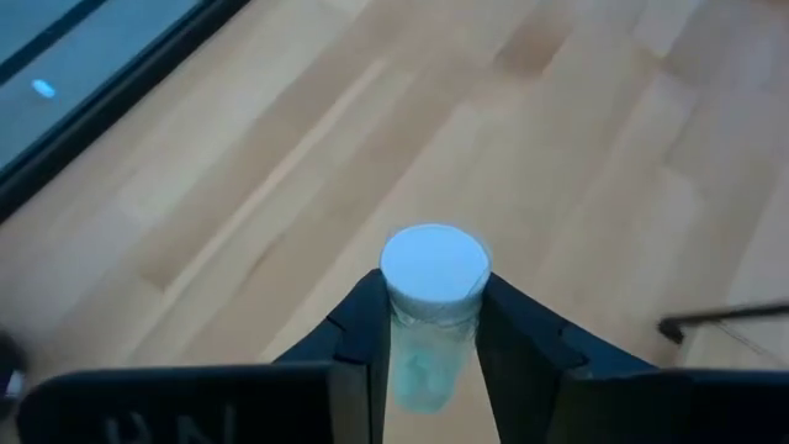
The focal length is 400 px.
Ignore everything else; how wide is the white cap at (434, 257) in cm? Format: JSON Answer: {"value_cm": 2.6}
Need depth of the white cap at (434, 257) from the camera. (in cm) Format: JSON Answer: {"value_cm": 9.8}
